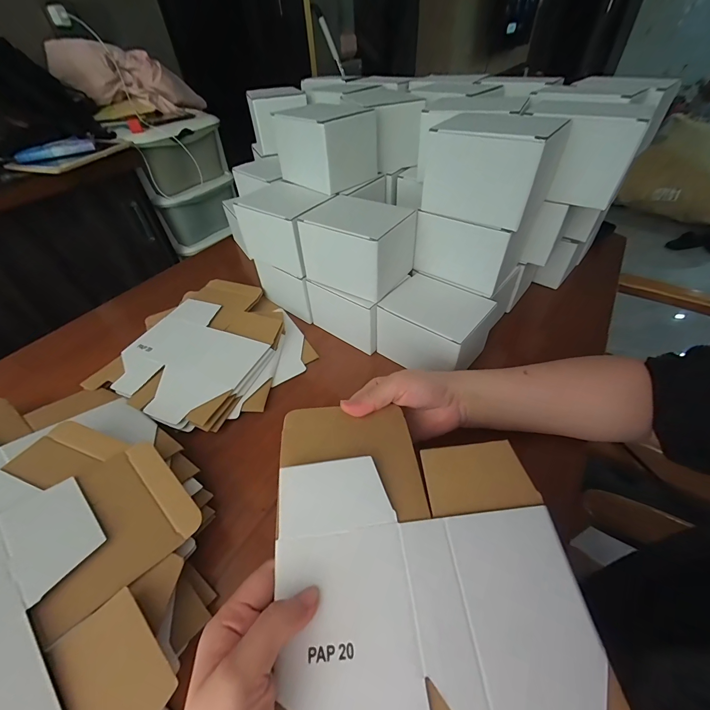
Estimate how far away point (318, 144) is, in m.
0.408
